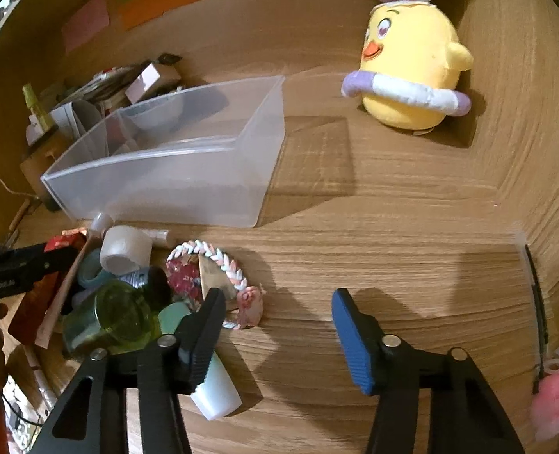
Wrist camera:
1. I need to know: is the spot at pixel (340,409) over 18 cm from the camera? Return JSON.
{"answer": false}
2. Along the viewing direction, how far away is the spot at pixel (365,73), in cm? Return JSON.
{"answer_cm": 20.3}
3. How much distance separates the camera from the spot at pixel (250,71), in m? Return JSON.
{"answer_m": 0.339}
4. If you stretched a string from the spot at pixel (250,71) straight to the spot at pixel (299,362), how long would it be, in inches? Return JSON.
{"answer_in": 15.9}
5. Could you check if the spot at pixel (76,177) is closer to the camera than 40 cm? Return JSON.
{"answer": true}
